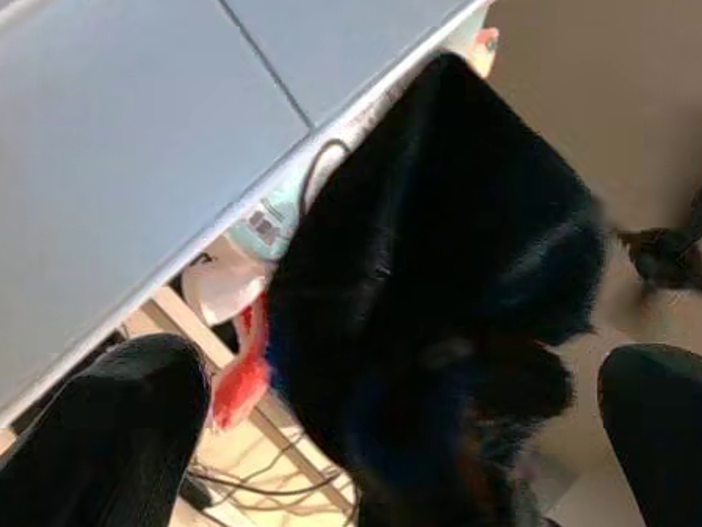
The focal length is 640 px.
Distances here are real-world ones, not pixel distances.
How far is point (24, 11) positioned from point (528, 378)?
0.259 metres

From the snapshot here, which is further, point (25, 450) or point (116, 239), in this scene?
point (116, 239)

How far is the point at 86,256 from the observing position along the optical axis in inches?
11.53

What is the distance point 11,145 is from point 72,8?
0.062 meters

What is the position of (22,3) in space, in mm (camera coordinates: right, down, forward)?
(-131, -103, 255)

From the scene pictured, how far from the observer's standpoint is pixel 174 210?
1.015 ft

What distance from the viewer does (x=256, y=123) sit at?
320 mm

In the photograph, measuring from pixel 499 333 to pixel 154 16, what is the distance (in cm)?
25.5

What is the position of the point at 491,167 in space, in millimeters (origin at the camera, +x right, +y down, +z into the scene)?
(19, -13, 86)

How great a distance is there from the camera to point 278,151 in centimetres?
32.9

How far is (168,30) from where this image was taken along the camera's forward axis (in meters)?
0.289

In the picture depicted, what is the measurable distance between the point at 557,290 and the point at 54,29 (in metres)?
0.254

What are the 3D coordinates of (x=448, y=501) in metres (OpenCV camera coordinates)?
(0.012, 0.030, 0.078)

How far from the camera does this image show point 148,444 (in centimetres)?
7.1

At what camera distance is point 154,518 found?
0.076 m

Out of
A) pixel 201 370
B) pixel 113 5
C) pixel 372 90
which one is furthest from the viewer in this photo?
pixel 372 90

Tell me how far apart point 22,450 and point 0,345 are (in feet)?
0.811

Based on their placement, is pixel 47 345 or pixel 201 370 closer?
pixel 201 370

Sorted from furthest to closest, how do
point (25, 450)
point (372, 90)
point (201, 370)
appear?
point (372, 90) > point (201, 370) > point (25, 450)

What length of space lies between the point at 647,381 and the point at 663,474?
13mm

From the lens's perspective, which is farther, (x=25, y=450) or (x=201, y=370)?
(x=201, y=370)

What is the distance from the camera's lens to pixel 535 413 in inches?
3.35

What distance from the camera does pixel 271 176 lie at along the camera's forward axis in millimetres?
329
